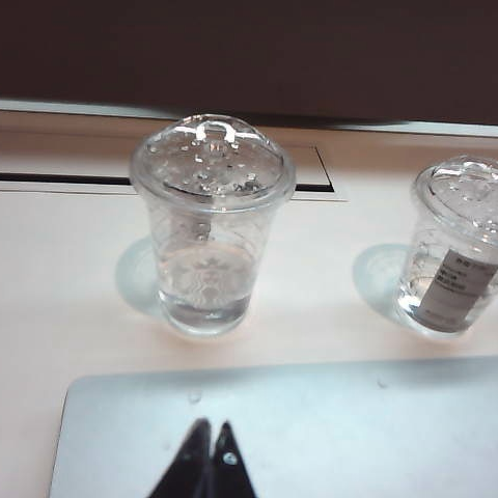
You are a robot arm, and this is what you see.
If the image were spun a whole turn in its own plane, would the cup at (211, 222) lie to the left or right of the laptop lid at (334, 425)? left
For a person standing opposite the camera and facing it, which side of the laptop lid at (334, 425) is the cup at (211, 222) on from their point of view, left or right? right
